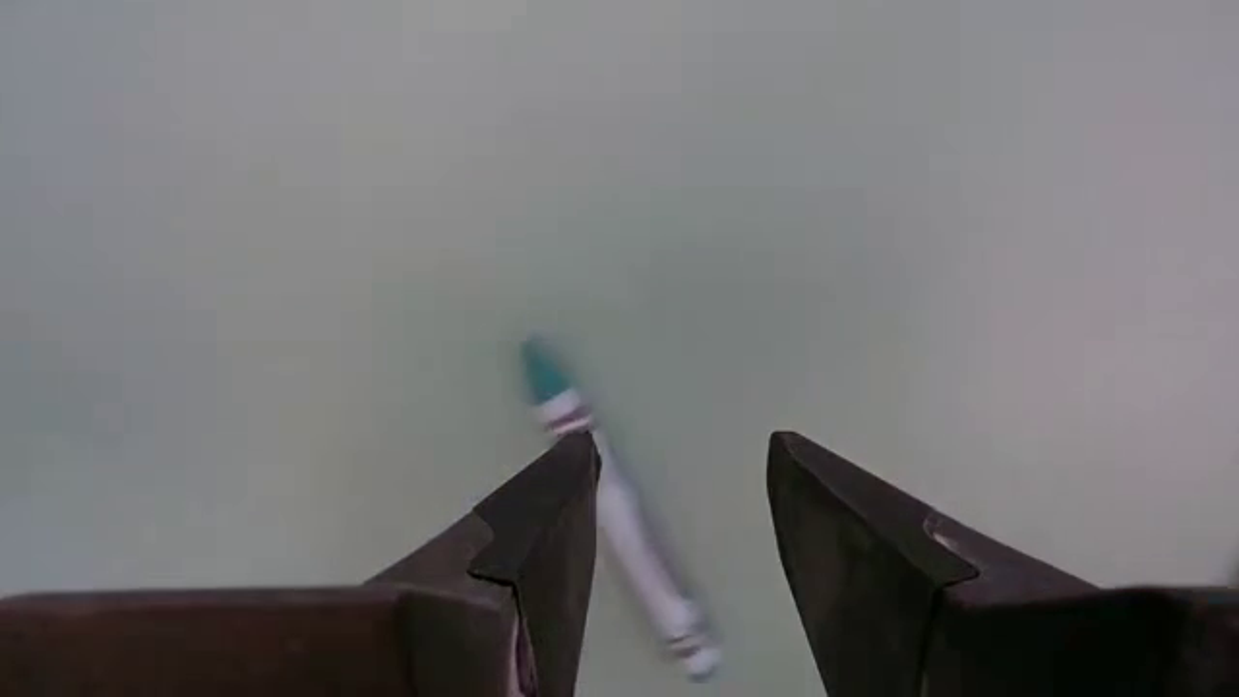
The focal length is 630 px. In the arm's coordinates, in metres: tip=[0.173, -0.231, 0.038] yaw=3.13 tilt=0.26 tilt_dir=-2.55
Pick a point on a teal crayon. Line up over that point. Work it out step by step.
Teal crayon: at (610, 521)
Going straight down, the gripper lands at: (637, 410)
Offset right in the picture ≈ -0.007 m
Offset up in the picture ≈ -0.027 m
Picture right, in the arm's axes = (cos(yaw), sin(yaw)) = (cos(3.13), sin(3.13)) = (-1.000, 0.012)
Picture up, in the arm's axes = (-sin(yaw), cos(yaw)) = (-0.012, -1.000)
Move = offset right × picture right + offset up × picture up = -0.007 × (-1.000, 0.012) + (-0.027) × (-0.012, -1.000) = (0.007, 0.027) m
Goal = tip + move = (0.173, -0.231) + (0.007, 0.027) = (0.180, -0.204) m
Length of the move = √(0.007² + 0.027²) = 0.028 m
Already lined up (within 0.02 m)? 0.028 ≥ 0.02, so no
